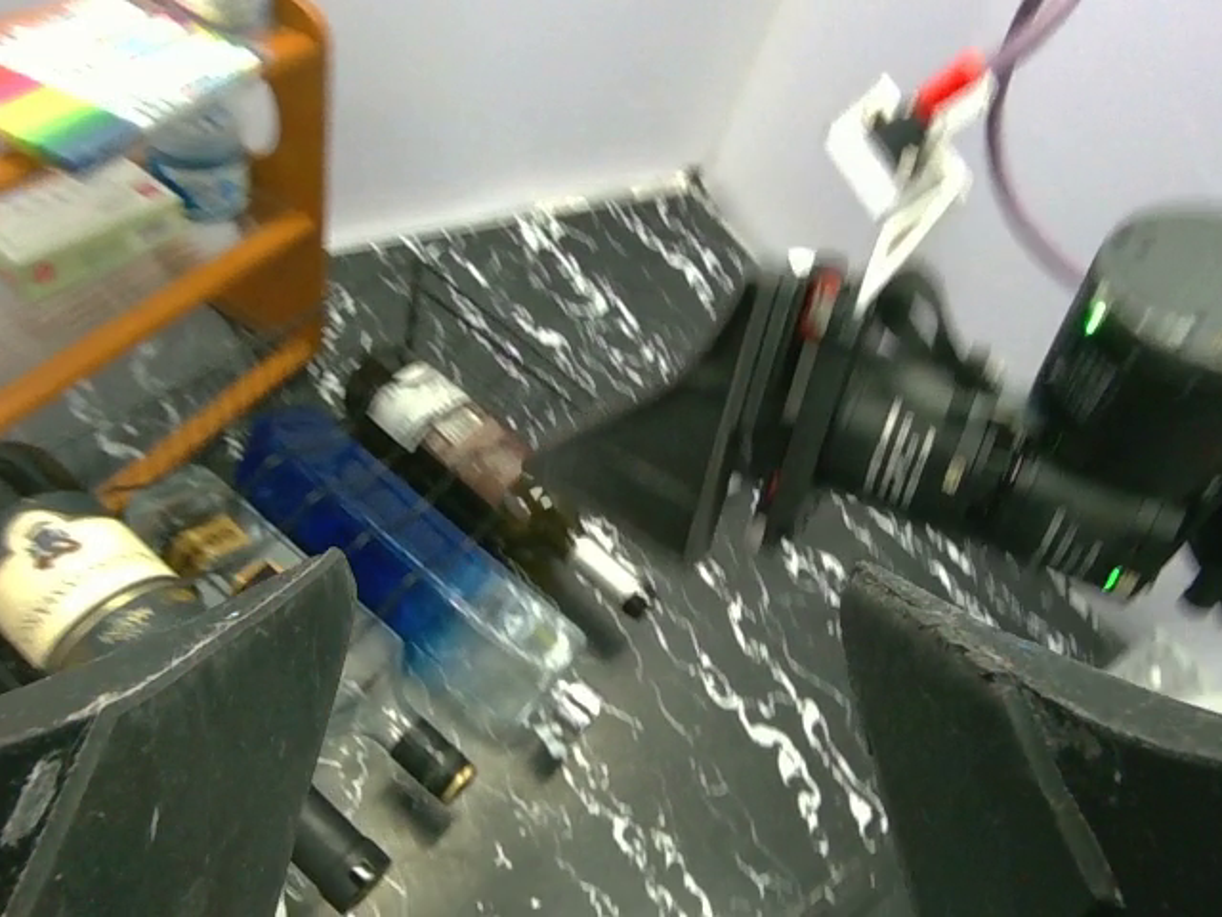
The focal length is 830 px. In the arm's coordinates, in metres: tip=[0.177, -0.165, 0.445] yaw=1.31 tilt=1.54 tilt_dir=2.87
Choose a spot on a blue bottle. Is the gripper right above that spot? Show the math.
Blue bottle: at (491, 640)
Going straight down, the gripper lands: below the picture
Error right in the picture ≈ 0.034 m
Error up in the picture ≈ 0.159 m
Picture right, in the arm's axes = (cos(yaw), sin(yaw)) = (cos(1.31), sin(1.31)) = (0.258, 0.966)
Picture up, in the arm's axes = (-sin(yaw), cos(yaw)) = (-0.966, 0.258)
Move = error right × picture right + error up × picture up = 0.034 × (0.258, 0.966) + 0.159 × (-0.966, 0.258) = (-0.145, 0.074) m
Target = tip + move = (0.177, -0.165) + (-0.145, 0.074) = (0.032, -0.091) m
Length of the move = √((-0.145)² + 0.074²) = 0.163 m
Lined up (within 0.02 m)? 0.163 ≥ 0.02, so no
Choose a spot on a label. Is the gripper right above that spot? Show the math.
Label: at (75, 558)
Going straight down, the gripper lands: below the picture
Error right in the picture ≈ -0.180 m
Error up in the picture ≈ 0.126 m
Picture right, in the arm's axes = (cos(yaw), sin(yaw)) = (cos(1.31), sin(1.31)) = (0.258, 0.966)
Picture up, in the arm's axes = (-sin(yaw), cos(yaw)) = (-0.966, 0.258)
Move = error right × picture right + error up × picture up = -0.180 × (0.258, 0.966) + 0.126 × (-0.966, 0.258) = (-0.168, -0.141) m
Target = tip + move = (0.177, -0.165) + (-0.168, -0.141) = (0.009, -0.306) m
Length of the move = √((-0.168)² + (-0.141)²) = 0.219 m
Lined up (within 0.02 m)? 0.219 ≥ 0.02, so no
